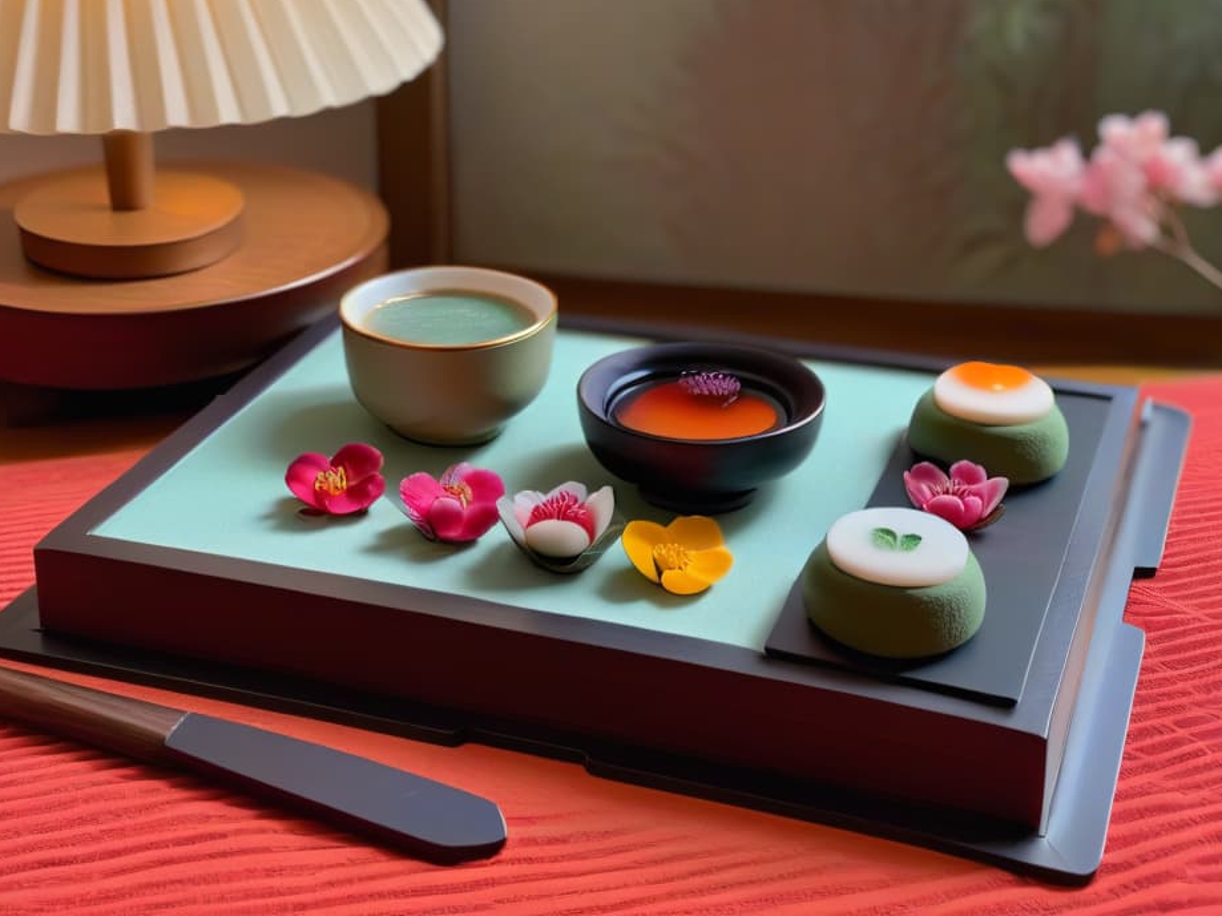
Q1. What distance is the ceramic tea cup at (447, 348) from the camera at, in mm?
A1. About 873 mm from the camera.

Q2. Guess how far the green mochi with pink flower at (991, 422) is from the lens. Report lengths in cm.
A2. 86.2 cm or so.

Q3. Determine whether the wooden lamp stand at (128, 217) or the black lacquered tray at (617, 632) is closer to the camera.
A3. Should be the black lacquered tray.

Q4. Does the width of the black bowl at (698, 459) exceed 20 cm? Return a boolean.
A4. false

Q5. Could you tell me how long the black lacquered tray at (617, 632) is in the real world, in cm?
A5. Roughly 36.4 cm at its longest.

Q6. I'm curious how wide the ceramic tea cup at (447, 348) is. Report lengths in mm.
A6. The ceramic tea cup at (447, 348): about 76 mm.

